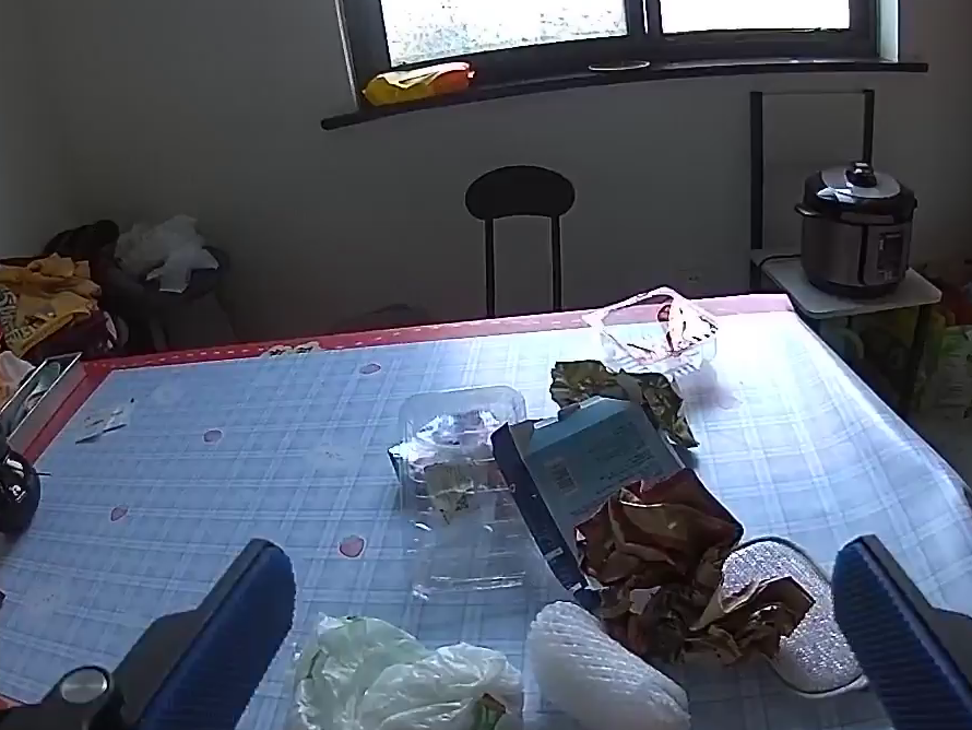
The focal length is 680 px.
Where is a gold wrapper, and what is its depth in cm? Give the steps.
Position in the image: (579, 381)
Edge pixels: (552, 372), (683, 414)
Span in the image = √((683 − 552)² + (414 − 372)²) = 138 px
Real span ≈ 12.6 cm
Depth = focal length × real span ÷ span in the image = 680 × 12.6 ÷ 138 = 62.1 cm
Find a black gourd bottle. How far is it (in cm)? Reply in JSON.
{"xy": [3, 485], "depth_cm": 57.6}
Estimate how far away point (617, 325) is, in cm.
82.6
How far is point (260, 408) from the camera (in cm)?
81.1
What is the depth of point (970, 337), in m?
1.61
